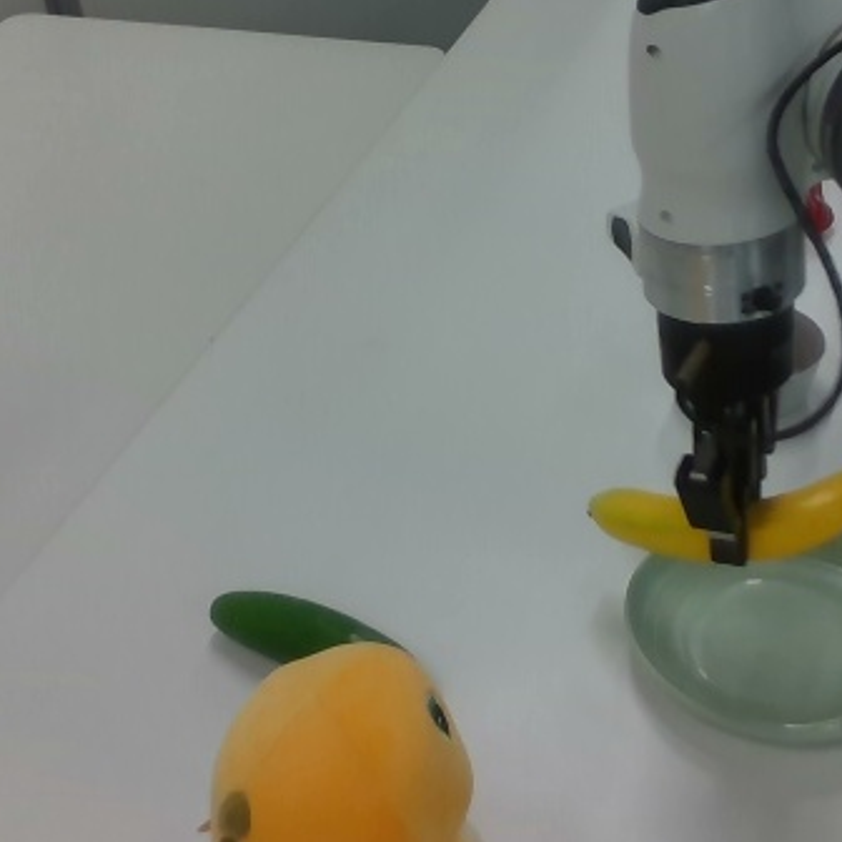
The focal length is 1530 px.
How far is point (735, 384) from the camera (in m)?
0.823
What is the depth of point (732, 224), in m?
0.764
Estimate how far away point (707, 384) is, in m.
0.826
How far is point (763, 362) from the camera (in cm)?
81.9
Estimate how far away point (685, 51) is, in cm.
72.2
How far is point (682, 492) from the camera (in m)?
0.843
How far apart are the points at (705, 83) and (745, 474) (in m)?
0.245
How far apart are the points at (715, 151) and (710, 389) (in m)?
0.144
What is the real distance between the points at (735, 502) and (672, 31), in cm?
28.8
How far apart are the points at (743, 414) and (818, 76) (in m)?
0.201
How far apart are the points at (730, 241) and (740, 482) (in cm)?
16.3
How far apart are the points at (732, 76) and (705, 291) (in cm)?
11.7
